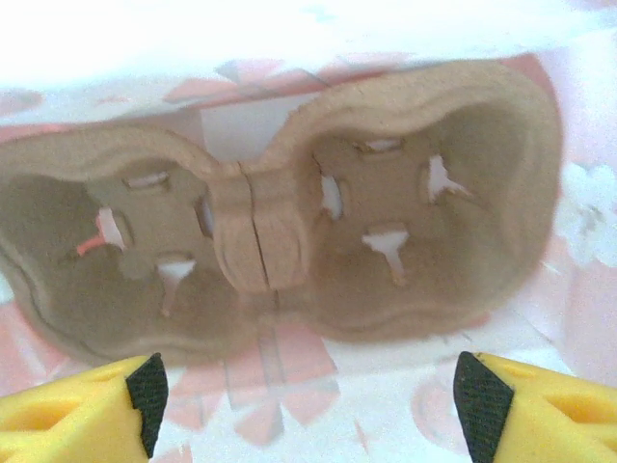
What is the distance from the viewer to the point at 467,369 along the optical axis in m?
0.090

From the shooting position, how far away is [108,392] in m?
0.072

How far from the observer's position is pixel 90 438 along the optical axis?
0.065 m

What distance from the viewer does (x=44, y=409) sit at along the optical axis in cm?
7.0

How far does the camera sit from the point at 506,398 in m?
0.073

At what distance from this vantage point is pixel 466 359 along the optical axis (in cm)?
9.1

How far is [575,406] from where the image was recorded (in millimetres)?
69

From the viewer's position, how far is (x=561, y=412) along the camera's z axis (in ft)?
0.207

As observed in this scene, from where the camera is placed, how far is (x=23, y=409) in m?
0.069

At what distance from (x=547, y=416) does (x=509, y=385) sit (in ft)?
0.034

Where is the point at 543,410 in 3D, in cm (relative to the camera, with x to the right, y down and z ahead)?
(4.1, 3.0, 6.4)

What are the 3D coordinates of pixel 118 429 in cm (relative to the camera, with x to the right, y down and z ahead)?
(-3.7, 3.9, 7.4)

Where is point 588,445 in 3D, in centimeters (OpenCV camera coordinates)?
(4.1, 3.1, 5.4)
